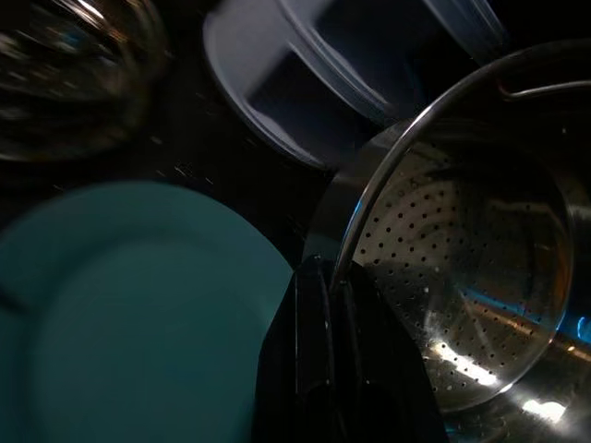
<question>how far is it pixel (189, 159) to pixel (483, 372)
[centimetres]</question>
<answer>Approximately 25.3 centimetres.</answer>
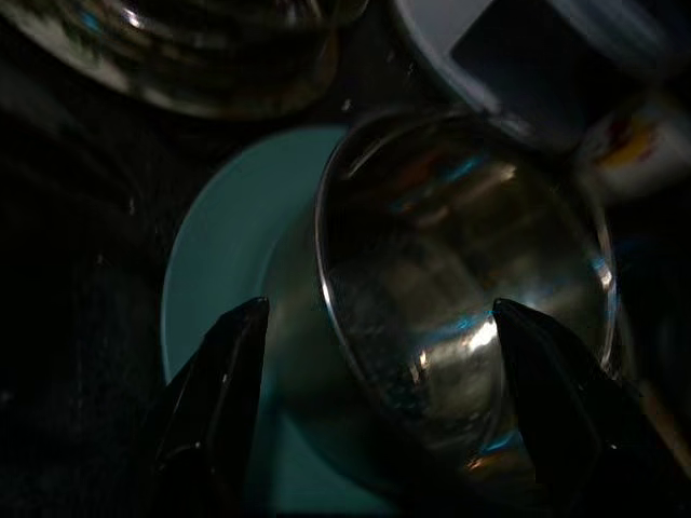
<question>how far is it pixel (677, 298) to pixel (383, 186)
[centimetres]</question>
<answer>Approximately 31.5 centimetres.</answer>
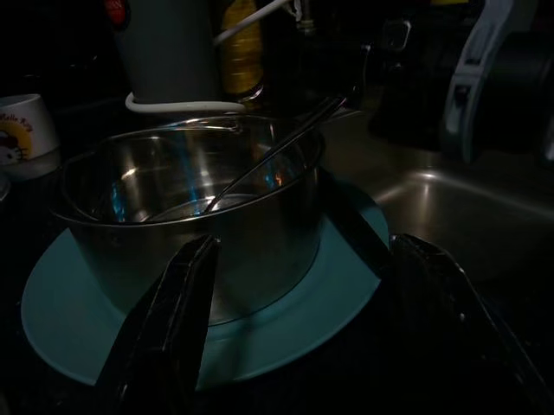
<question>how far is it pixel (420, 179) to pixel (212, 194)
[centimetres]</question>
<answer>Approximately 53.7 centimetres.</answer>
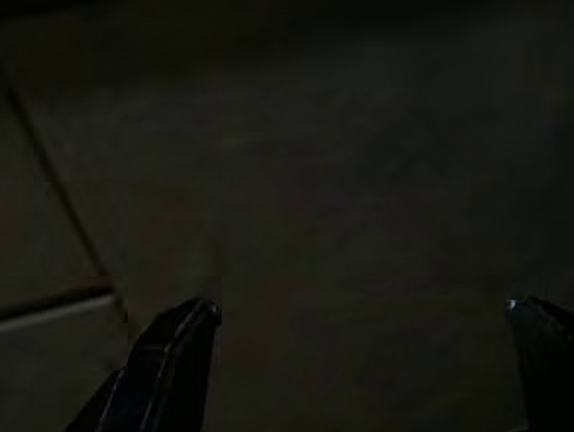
<question>how far is it pixel (328, 297) to pixel (285, 307)
[centimetres]</question>
<answer>Approximately 3.3 centimetres.</answer>
